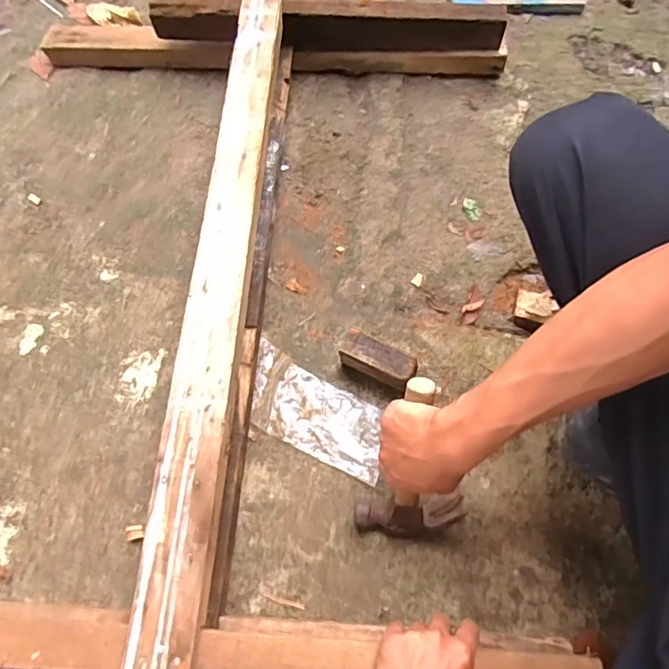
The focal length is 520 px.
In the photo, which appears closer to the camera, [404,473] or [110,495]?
[404,473]

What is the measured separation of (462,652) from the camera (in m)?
0.451

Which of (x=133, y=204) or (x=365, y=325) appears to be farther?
(x=133, y=204)

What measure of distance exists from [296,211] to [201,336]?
31.2cm

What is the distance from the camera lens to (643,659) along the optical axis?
37.1 cm

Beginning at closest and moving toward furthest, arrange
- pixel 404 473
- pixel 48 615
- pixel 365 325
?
1. pixel 404 473
2. pixel 48 615
3. pixel 365 325

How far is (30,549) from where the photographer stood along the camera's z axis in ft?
2.090

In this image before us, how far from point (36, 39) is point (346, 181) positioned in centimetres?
64.5

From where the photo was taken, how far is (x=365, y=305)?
2.433ft

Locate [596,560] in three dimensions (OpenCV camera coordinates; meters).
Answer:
(0.309, 0.267, 0.603)

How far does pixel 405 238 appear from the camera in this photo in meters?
0.778

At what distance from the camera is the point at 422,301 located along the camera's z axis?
74.8 centimetres

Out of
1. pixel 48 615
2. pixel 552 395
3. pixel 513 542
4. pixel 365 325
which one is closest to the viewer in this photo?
pixel 552 395

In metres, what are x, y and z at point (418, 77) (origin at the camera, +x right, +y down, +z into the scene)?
(0.146, -0.446, 0.881)

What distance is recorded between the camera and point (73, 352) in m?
0.727

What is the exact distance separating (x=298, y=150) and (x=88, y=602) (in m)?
0.686

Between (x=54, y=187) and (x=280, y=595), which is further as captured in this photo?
(x=54, y=187)

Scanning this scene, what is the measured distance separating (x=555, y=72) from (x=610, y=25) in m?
0.190

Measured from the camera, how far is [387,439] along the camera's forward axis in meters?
0.508

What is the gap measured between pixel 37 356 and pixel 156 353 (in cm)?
16.3

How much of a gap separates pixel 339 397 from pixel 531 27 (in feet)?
2.569

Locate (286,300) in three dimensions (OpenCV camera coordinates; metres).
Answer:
(-0.069, -0.048, 0.747)

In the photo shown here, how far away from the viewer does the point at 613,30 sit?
0.949m
